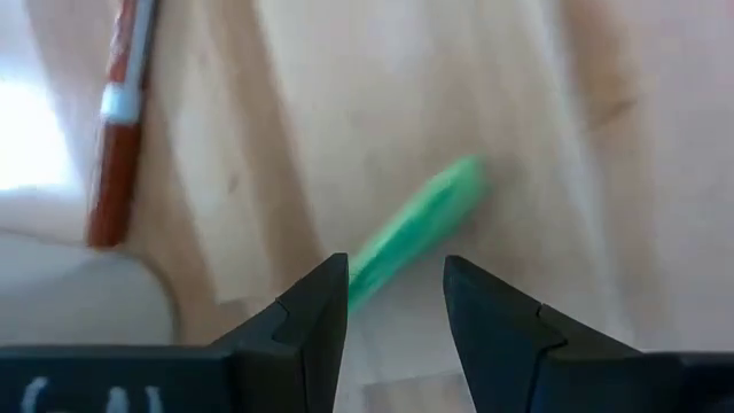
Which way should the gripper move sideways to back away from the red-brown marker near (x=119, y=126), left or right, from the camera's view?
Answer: right
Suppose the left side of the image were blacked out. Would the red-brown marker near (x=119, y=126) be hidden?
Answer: yes
